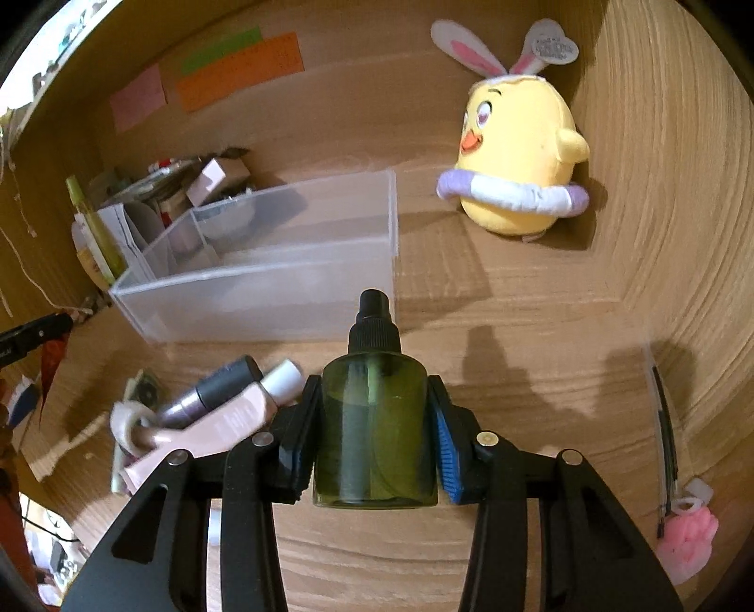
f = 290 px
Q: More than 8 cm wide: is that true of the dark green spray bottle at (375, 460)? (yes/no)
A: no
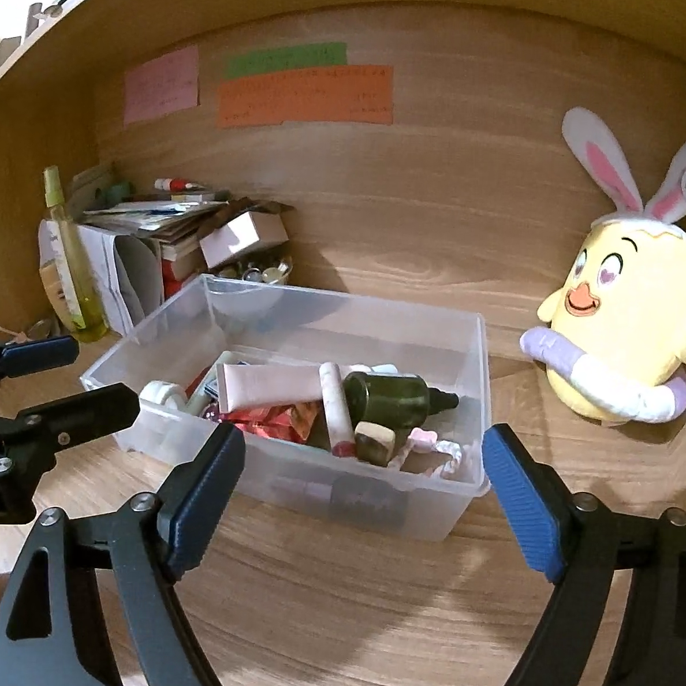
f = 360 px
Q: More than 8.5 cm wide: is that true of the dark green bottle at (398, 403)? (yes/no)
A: no
